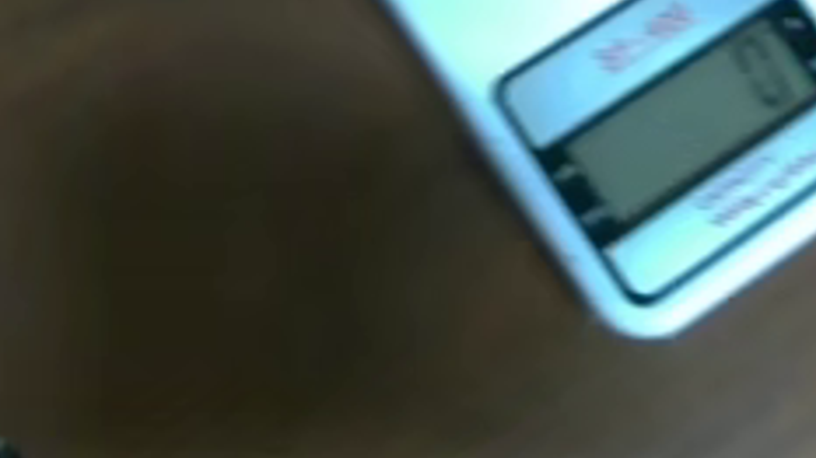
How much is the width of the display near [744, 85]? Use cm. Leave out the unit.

2.0

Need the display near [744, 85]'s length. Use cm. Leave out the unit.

5.1

